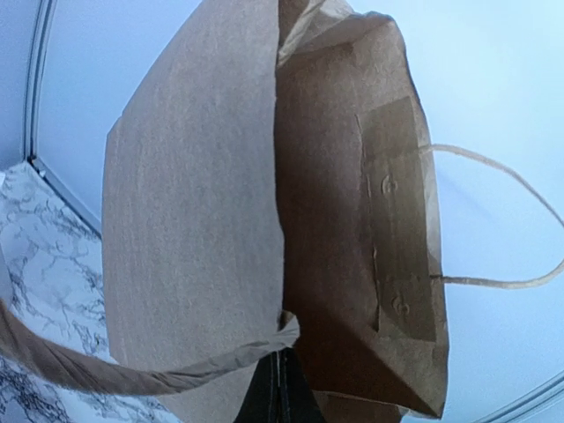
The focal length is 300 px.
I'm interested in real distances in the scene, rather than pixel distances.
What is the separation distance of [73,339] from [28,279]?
134 millimetres

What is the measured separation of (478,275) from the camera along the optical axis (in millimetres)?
330

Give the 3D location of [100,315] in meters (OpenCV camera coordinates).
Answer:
(-0.280, 0.172, 0.415)

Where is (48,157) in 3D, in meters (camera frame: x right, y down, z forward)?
(-0.534, -0.122, 0.572)

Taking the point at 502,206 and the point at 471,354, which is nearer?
the point at 502,206

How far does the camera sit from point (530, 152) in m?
0.254

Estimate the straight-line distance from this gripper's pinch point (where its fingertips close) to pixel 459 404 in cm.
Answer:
57.9

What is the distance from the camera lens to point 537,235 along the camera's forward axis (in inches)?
11.05

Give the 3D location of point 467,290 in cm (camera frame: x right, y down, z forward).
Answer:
(26.0, 10.9, 34.4)

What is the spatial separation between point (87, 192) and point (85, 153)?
0.285ft

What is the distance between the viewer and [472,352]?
1.226 ft

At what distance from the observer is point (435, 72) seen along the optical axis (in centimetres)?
26.8

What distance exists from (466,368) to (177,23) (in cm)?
68.9

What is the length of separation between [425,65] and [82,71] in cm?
54.4

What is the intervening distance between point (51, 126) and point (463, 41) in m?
0.743

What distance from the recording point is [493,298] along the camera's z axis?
13.09 inches

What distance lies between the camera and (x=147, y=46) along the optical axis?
1.232ft

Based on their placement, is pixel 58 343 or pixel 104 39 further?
pixel 104 39

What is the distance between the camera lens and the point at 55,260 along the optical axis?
437 mm

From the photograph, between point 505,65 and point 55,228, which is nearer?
point 505,65

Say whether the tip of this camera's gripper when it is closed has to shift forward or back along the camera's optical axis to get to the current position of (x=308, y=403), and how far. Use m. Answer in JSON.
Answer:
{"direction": "back", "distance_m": 0.030}

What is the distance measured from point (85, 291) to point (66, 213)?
18.7 cm

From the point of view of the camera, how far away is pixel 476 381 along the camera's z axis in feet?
1.283

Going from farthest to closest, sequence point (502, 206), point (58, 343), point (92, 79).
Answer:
1. point (92, 79)
2. point (58, 343)
3. point (502, 206)

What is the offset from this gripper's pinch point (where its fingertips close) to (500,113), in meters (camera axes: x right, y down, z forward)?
(0.243, -0.155, 0.161)

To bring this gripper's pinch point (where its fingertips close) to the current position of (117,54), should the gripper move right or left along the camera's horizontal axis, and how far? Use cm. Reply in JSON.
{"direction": "left", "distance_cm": 25.2}

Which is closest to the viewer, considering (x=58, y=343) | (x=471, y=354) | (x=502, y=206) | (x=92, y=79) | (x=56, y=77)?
(x=502, y=206)
